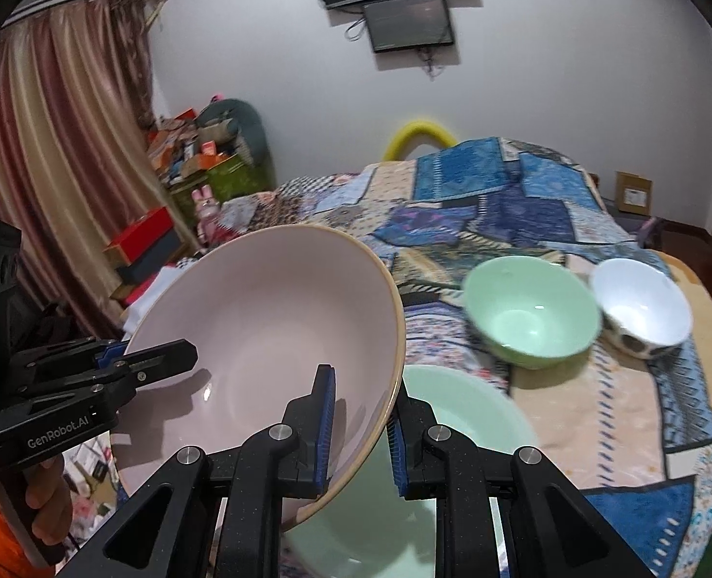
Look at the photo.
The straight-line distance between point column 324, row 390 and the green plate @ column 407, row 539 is 15 cm.
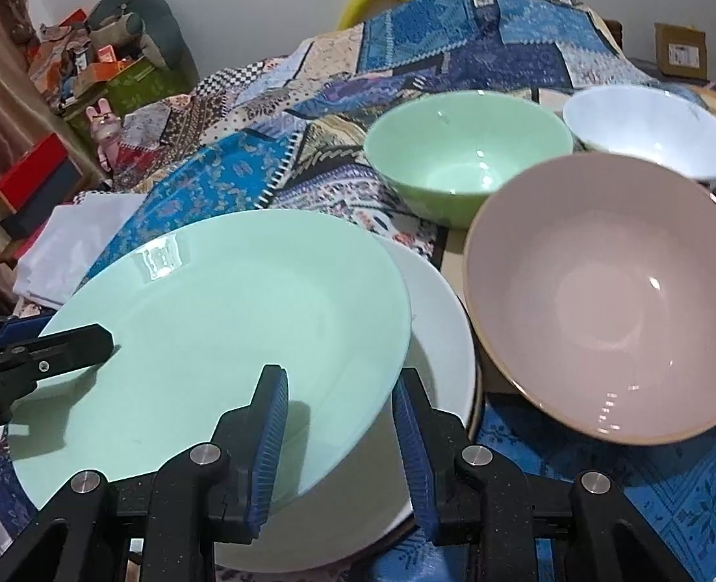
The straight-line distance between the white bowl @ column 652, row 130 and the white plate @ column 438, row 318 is 26 cm.
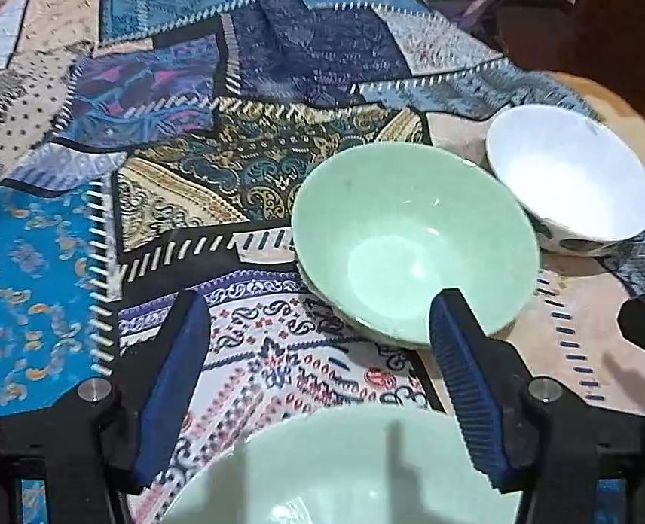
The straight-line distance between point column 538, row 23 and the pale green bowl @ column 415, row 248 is 211 cm.
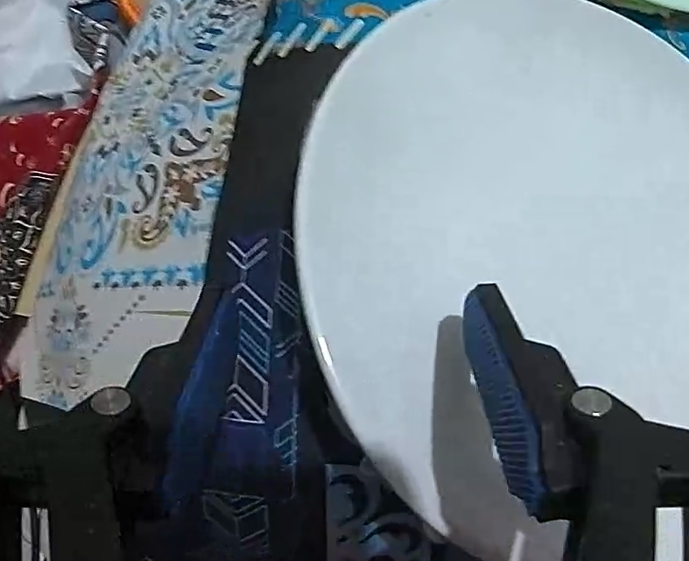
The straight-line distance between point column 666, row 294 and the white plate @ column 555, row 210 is 5 cm.
